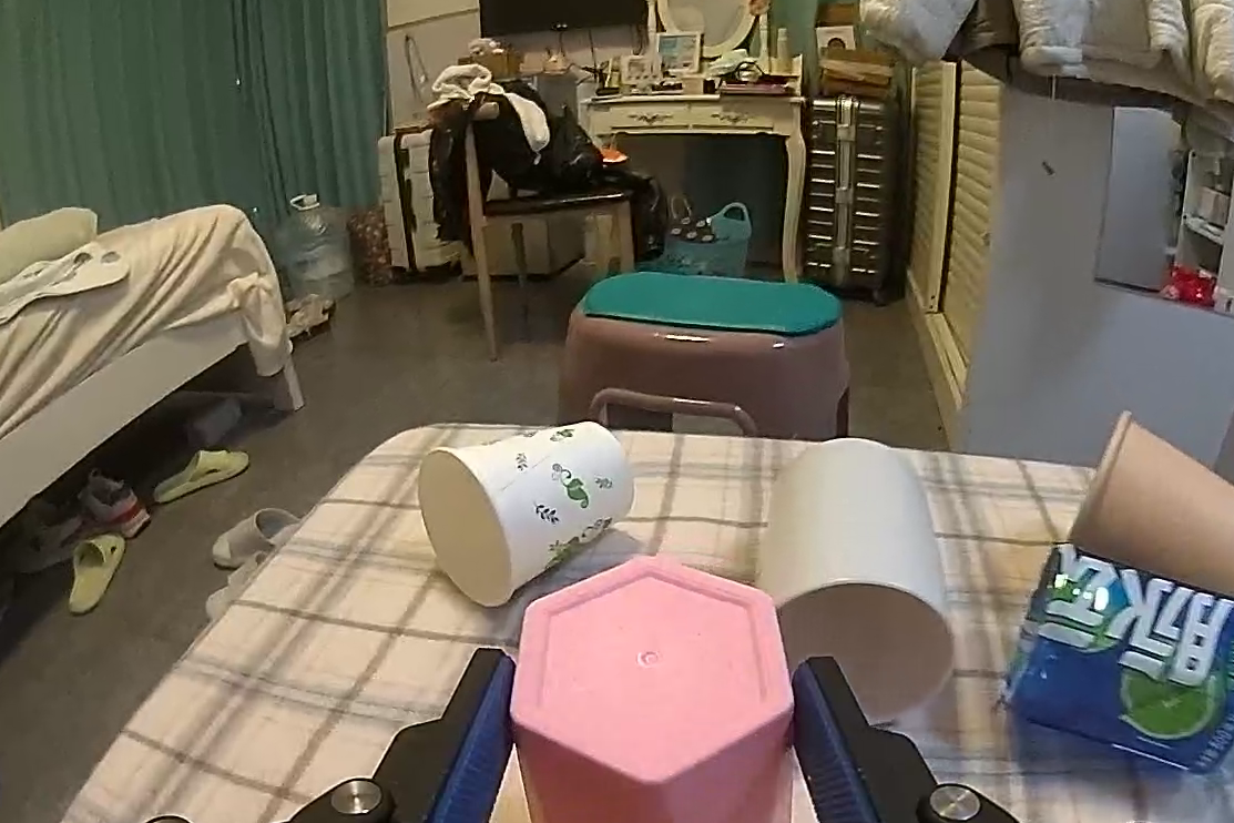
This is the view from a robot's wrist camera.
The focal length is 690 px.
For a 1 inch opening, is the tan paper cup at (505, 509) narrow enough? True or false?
false
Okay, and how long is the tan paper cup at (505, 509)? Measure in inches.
approximately 3.8 inches
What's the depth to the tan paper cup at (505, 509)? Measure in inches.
approximately 10.3 inches
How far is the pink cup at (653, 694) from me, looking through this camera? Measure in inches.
approximately 4.4 inches
